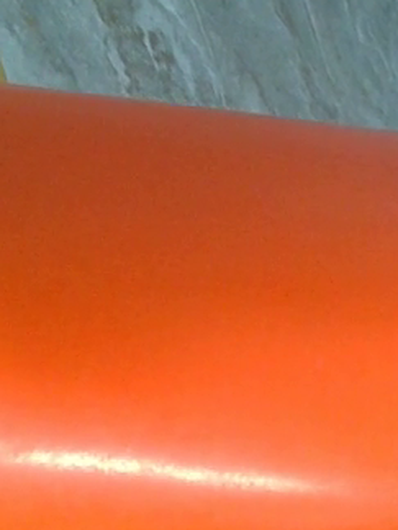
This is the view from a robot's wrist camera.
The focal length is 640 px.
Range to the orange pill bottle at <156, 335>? about 5.2cm
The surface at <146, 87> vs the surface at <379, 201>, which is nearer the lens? the surface at <379, 201>
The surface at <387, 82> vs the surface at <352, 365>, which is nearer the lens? the surface at <352, 365>
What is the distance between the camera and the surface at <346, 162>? about 6.3cm
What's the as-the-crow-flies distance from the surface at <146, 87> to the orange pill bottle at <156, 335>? about 36.1cm
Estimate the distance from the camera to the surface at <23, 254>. about 5.2cm
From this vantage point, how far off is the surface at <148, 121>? about 6.2cm
